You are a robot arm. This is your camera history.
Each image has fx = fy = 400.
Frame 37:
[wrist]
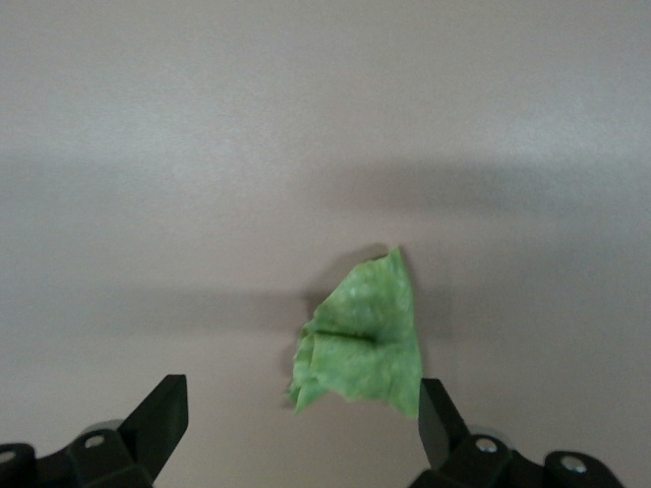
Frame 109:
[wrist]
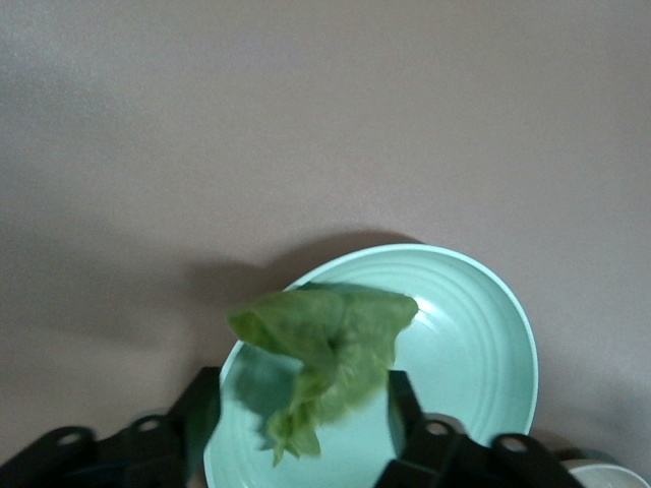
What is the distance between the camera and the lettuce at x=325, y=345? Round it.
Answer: about 7 inches
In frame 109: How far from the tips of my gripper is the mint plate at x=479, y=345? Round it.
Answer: about 5 inches
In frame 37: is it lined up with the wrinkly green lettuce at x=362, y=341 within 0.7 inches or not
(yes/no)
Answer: no
